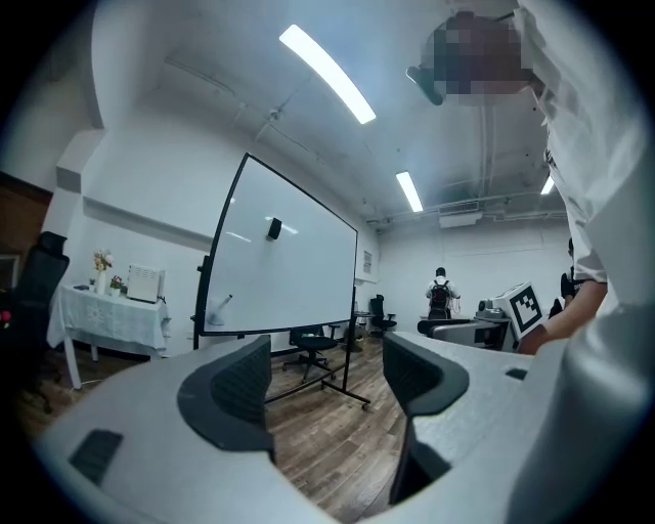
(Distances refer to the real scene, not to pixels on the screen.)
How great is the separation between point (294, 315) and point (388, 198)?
3.527 meters

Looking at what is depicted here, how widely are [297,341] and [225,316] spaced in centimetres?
133.4

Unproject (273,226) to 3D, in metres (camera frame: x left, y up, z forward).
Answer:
(0.297, 0.187, 0.785)

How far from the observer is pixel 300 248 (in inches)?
37.89

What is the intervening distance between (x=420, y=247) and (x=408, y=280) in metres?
0.999

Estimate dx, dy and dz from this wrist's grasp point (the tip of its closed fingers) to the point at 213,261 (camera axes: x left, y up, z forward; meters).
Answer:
(0.503, 0.055, 0.459)

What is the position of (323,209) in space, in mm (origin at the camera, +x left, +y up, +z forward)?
(45, 411, 1170)

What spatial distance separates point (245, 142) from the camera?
175.4cm

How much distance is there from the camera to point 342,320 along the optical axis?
1284 millimetres

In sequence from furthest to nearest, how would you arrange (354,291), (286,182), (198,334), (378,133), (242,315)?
1. (378,133)
2. (354,291)
3. (286,182)
4. (242,315)
5. (198,334)

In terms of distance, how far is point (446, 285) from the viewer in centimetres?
218.1

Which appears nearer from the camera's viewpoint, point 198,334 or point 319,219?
point 198,334

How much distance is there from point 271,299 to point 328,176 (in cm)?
271.7

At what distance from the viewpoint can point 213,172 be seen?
1487 millimetres

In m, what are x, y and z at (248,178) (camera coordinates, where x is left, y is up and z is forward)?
(0.422, 0.433, 0.692)

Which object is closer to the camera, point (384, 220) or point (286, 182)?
point (286, 182)

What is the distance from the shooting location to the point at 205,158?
1.382 m

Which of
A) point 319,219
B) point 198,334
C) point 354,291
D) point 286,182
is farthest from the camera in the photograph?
point 354,291

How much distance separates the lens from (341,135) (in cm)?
201.0

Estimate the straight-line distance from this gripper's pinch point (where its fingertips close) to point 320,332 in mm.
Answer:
2307

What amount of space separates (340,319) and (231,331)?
868 millimetres

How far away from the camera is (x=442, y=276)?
2.417 metres

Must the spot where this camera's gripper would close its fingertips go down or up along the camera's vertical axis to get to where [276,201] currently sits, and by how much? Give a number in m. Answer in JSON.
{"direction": "up", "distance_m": 0.406}

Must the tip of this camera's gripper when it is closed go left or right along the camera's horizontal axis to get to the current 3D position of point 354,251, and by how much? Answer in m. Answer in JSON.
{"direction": "right", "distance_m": 0.239}

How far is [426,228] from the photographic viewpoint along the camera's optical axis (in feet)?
12.874

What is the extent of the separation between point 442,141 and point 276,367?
417.2 centimetres
